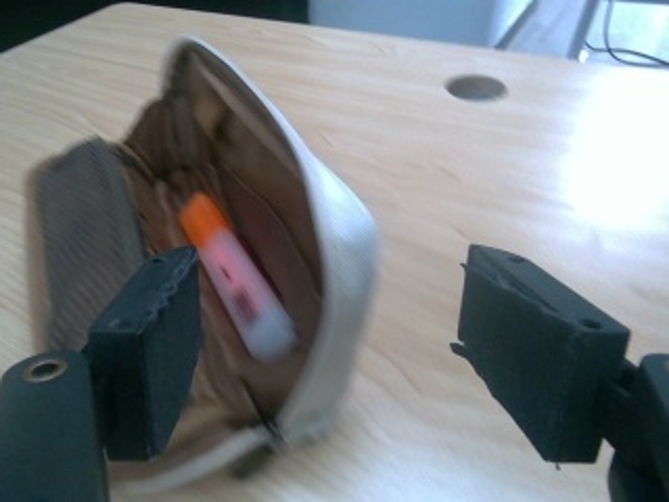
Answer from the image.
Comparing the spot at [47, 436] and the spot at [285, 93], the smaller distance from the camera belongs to the spot at [47, 436].
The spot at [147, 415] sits 6.8 centimetres from the camera.
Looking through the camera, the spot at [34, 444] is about 4.9 centimetres away.
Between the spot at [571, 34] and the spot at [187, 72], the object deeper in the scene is the spot at [571, 34].
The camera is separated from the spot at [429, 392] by 20.8 centimetres.
